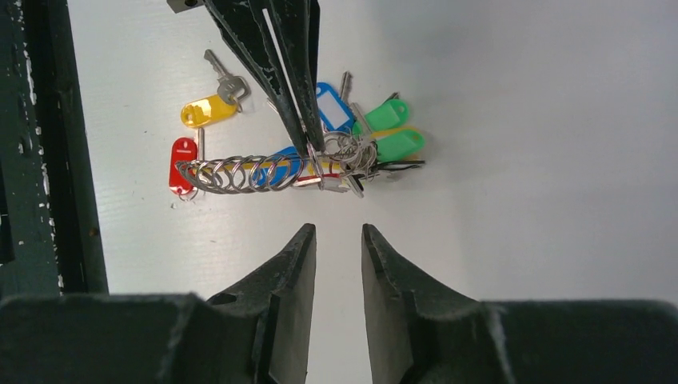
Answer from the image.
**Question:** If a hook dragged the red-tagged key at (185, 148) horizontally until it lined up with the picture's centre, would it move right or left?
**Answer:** Right.

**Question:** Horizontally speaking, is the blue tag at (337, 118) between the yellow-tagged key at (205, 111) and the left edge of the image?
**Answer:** No.

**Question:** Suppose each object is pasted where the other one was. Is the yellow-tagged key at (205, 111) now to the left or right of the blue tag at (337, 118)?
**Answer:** Right.

